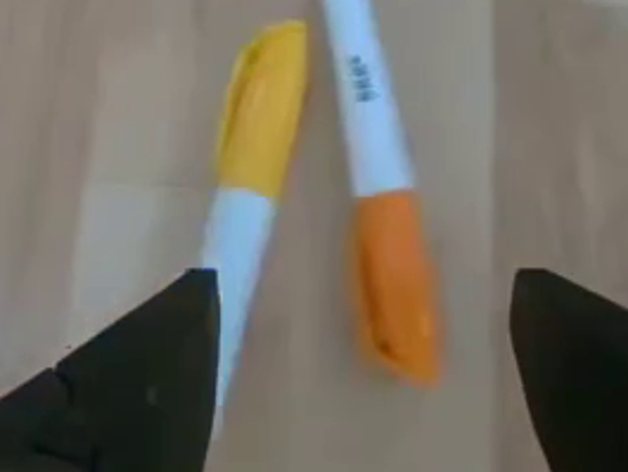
> Depth estimate for the yellow cap @ x=259, y=98, please. Use cm.
~15.3 centimetres
> What's the range from the camera to the orange cap @ x=387, y=276, in cm?
~15.2 centimetres
> Along the viewing direction, how far away is the spot at pixel x=266, y=285, in cm?
~15.7 centimetres
> What depth would a depth sensor at the camera report for the spot at pixel x=105, y=456, in cm?
~6.3 centimetres
